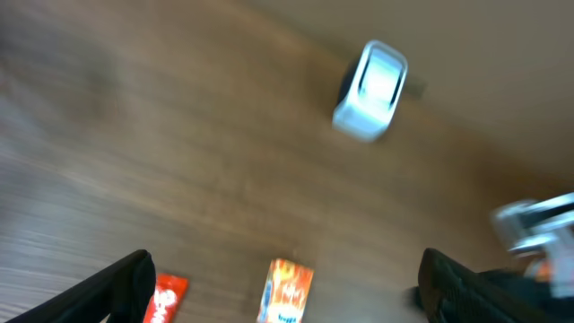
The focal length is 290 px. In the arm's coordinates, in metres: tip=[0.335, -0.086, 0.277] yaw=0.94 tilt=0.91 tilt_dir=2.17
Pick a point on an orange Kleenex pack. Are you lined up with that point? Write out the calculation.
Orange Kleenex pack: pixel (290, 276)
Where the gripper would land if lowered vertically: (188, 273)
Offset right in the picture ≈ 0.119 m
Offset up in the picture ≈ -0.002 m
Picture right, in the arm's axes = (cos(yaw), sin(yaw)) = (cos(0.94), sin(0.94)) = (0.590, 0.808)
Picture up, in the arm's axes = (-sin(yaw), cos(yaw)) = (-0.808, 0.590)
Move = offset right × picture right + offset up × picture up = 0.119 × (0.590, 0.808) + (-0.002) × (-0.808, 0.590) = (0.072, 0.095) m
Target = tip + move = (0.335, -0.086) + (0.072, 0.095) = (0.407, 0.009) m
Distance to move = √(0.072² + 0.095²) = 0.119 m
Lined up (within 0.02 m)? 0.119 ≥ 0.02, so no
